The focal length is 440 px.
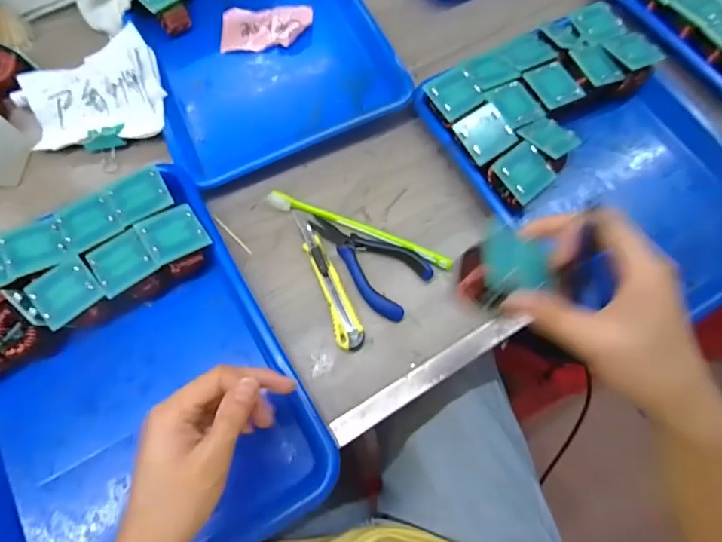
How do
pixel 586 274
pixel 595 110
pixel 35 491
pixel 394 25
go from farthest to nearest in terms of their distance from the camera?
pixel 394 25, pixel 595 110, pixel 35 491, pixel 586 274

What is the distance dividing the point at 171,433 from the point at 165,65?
42.4cm

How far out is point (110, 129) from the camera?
462mm

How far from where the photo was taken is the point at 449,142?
0.430 metres

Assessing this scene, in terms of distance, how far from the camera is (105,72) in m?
0.461

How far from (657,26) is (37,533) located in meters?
0.789

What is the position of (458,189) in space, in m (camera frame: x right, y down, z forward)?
(0.098, -0.082, 0.440)

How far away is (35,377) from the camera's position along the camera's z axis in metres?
0.391

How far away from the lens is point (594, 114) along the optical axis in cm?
46.8

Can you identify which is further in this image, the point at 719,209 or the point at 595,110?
the point at 595,110

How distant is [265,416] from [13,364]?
24.3cm

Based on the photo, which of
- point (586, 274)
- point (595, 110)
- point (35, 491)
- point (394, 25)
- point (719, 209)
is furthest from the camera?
point (394, 25)

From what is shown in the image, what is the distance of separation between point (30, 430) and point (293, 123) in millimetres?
371

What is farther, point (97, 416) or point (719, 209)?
point (719, 209)

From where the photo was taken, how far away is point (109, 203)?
0.390m

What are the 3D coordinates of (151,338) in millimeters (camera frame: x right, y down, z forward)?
(-187, 60, 402)

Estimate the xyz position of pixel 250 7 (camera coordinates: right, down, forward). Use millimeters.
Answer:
(-132, -315, 530)

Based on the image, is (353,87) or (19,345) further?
(353,87)

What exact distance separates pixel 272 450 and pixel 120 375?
150 millimetres

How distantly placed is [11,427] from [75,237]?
16.3 centimetres

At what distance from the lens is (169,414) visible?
259mm

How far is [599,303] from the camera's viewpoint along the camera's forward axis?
0.228m

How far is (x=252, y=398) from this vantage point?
10.38 inches
